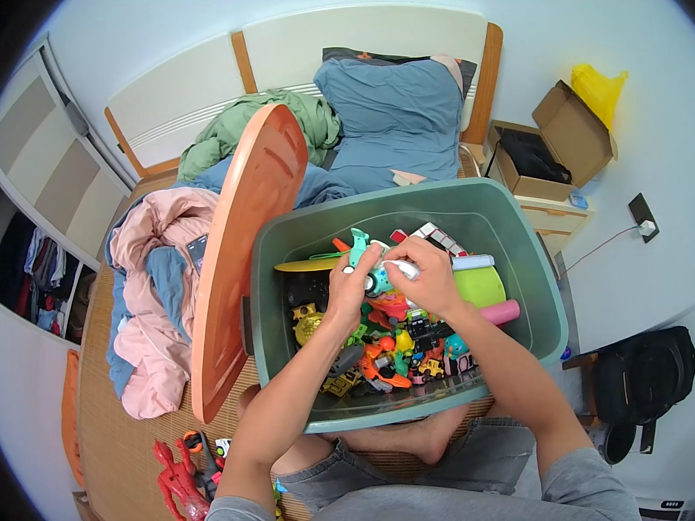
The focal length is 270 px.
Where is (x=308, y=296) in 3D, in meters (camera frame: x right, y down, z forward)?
(-0.075, 0.067, 0.501)

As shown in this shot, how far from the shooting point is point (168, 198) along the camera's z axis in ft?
1.839

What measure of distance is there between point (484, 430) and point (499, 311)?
0.266 meters

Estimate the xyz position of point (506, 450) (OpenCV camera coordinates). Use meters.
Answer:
(0.321, 0.393, 0.374)

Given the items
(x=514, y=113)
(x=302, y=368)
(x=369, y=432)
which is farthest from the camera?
(x=514, y=113)

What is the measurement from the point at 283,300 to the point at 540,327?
1.633 feet

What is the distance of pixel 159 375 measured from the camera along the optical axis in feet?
1.901

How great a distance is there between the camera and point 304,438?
0.441 m

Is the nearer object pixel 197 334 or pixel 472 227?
pixel 197 334

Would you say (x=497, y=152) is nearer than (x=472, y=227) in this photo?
No

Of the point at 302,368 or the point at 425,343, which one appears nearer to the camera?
the point at 302,368

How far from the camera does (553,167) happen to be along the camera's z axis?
0.653 meters

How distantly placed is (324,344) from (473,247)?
43.6 centimetres

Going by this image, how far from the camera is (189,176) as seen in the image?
82.9cm

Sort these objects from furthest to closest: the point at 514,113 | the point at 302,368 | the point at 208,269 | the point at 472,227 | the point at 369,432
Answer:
the point at 514,113 → the point at 472,227 → the point at 369,432 → the point at 302,368 → the point at 208,269

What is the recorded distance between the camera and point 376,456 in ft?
1.610

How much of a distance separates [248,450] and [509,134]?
42.15 inches

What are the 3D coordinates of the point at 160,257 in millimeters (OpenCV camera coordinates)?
(-476, -13, 557)

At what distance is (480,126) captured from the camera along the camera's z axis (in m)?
0.770

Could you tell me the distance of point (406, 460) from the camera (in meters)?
0.487

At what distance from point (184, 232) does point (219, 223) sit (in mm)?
453

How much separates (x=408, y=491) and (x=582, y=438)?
25.6 cm

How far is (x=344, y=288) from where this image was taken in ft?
1.120
